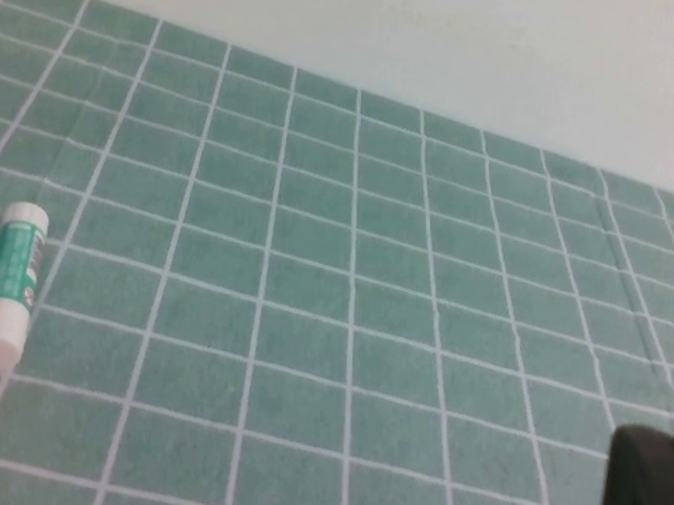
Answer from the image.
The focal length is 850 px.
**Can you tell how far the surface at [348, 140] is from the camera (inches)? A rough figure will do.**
Approximately 22 inches.

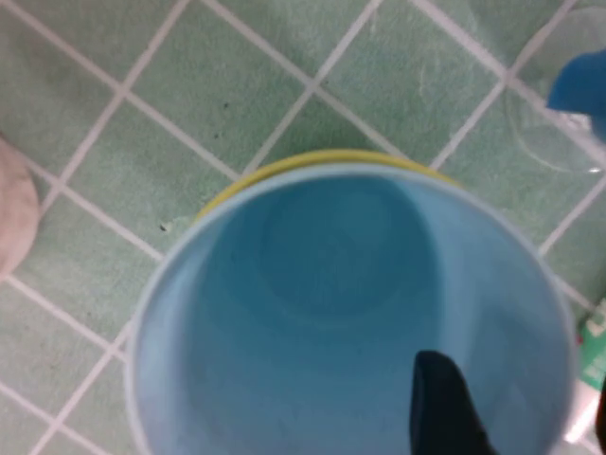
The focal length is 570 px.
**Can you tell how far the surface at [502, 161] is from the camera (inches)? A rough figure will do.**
Approximately 8 inches.

